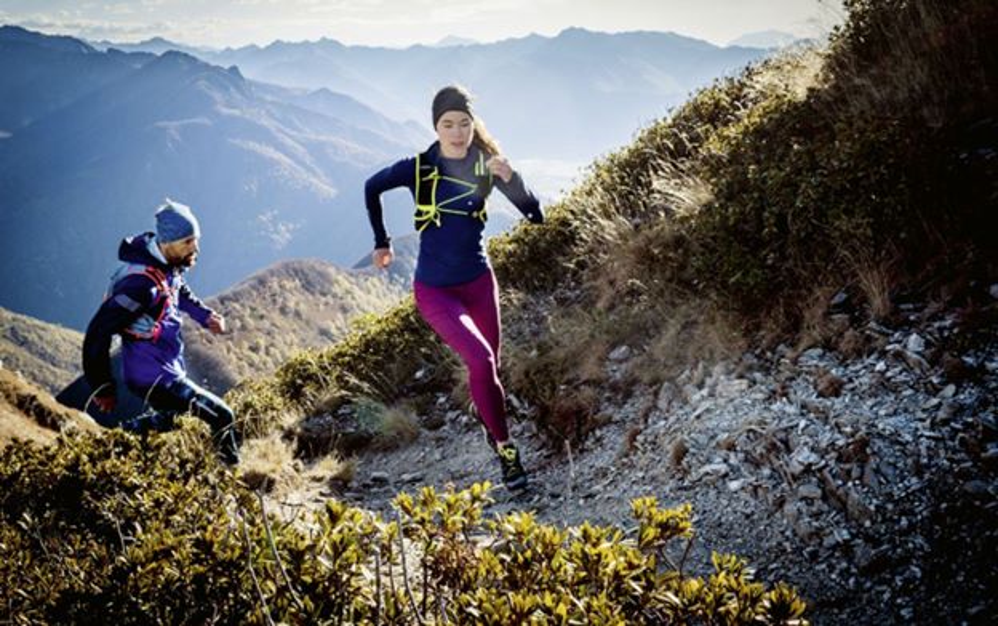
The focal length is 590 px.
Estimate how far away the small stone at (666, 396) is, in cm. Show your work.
Edge pixels: (669, 381), (662, 411)
True span: about 25.1 cm
Span in pixels = sqrt((669 - 662)^2 + (411 - 381)^2) = 31 px
Depth = focal length * true span / span in pixels = 590 * 25.1 / 31 = 477.7 cm
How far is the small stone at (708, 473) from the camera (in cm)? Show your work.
Edge pixels: (691, 477), (729, 468)
True span: about 25.7 cm
Span in pixels = sqrt((729 - 691)^2 + (477 - 468)^2) = 39 px
Depth = focal length * true span / span in pixels = 590 * 25.7 / 39 = 388.8 cm
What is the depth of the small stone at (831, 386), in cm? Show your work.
Edge pixels: (814, 384), (844, 384)
True span: about 19.6 cm
Span in pixels = 844 - 814 = 30 px
Depth = focal length * true span / span in pixels = 590 * 19.6 / 30 = 385.5 cm
